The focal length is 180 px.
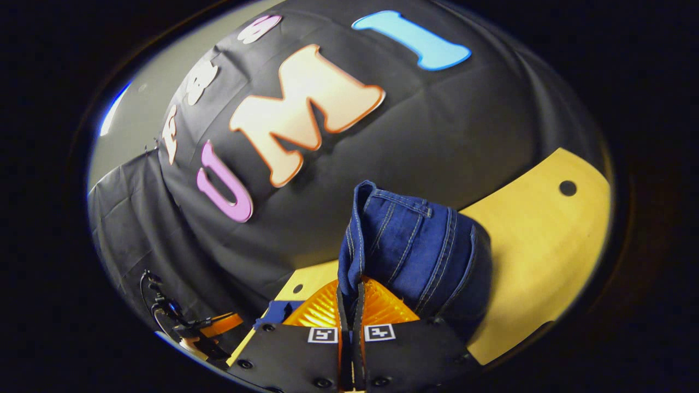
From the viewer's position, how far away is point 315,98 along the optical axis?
334 mm

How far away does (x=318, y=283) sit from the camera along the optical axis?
1.531 ft

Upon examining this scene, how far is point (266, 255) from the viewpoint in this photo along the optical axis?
25.41 inches

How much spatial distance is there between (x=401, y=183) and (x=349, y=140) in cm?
17.0

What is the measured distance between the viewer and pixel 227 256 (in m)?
0.66

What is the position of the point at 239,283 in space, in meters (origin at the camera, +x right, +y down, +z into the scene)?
(-0.591, 0.499, 0.696)

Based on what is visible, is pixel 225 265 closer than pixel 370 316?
No

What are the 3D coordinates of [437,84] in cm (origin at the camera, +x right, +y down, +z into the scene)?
(19.7, -29.5, 26.9)

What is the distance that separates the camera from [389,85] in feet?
0.98

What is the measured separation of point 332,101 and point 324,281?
53.5cm

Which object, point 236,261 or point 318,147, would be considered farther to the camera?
point 236,261

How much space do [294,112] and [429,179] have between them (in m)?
0.38

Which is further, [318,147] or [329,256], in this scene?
[329,256]

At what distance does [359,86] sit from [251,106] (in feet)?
0.99

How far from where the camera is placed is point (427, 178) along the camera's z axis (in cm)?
38.5

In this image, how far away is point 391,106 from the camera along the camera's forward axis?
323 millimetres

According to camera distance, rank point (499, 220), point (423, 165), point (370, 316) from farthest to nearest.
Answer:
point (423, 165) > point (499, 220) > point (370, 316)

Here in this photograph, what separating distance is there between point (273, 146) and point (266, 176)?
0.349 ft

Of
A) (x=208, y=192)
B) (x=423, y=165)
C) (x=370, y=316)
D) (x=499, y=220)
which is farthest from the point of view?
(x=208, y=192)

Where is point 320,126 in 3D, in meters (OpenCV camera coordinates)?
(-0.068, -0.197, 0.369)

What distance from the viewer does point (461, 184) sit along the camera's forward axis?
0.37 meters

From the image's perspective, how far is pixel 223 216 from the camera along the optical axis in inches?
23.52

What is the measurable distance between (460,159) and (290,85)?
18.03 inches
